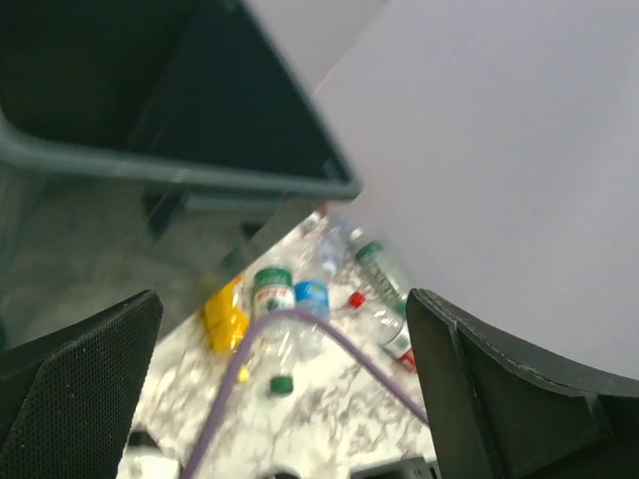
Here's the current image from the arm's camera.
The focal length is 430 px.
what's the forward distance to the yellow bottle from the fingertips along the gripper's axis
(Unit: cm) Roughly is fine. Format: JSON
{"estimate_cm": 22}
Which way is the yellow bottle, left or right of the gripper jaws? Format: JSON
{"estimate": "left"}
